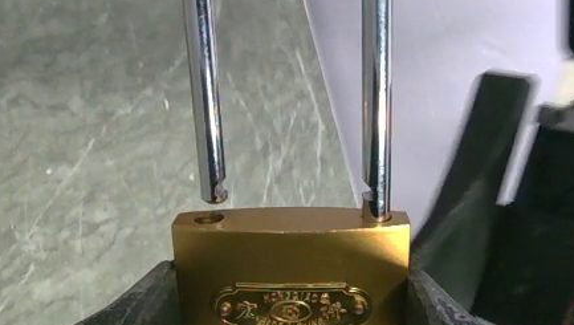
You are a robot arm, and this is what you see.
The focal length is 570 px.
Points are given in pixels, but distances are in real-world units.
Find the distance between the point at column 69, row 7 and the point at column 553, row 171. A rough figure will do.
=> 38 cm
Can you tell how far the point at column 451, row 321 is from the camera? A rough figure will do.
=> 10 cm
Using depth, how far is the point at column 195, row 251 from the point at column 357, row 47? A rough figure will do.
=> 65 cm
From the camera, how far is the point at column 69, row 7? A rough figure will do.
=> 46 cm
What's the distance to the point at column 195, row 251 from the camera position? A rough figure will do.
=> 13 cm
Identify whichever of the point at column 553, row 171 and the point at column 382, row 263 lies farther from the camera.
=> the point at column 553, row 171
